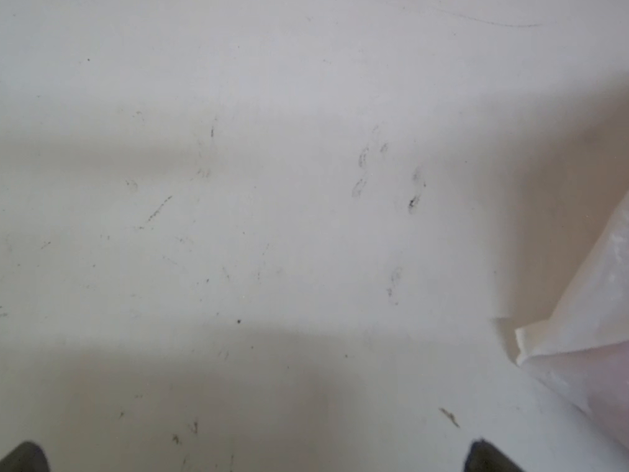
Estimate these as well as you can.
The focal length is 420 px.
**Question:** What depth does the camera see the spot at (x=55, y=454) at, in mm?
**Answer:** 119 mm

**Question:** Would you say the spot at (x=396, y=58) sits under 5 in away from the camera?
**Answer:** no

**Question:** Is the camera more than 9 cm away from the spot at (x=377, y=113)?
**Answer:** yes

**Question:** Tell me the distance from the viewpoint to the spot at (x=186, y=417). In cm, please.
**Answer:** 13.2 cm

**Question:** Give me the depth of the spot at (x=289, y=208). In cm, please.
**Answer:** 17.6 cm

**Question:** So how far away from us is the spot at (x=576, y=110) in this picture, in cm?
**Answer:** 23.5 cm

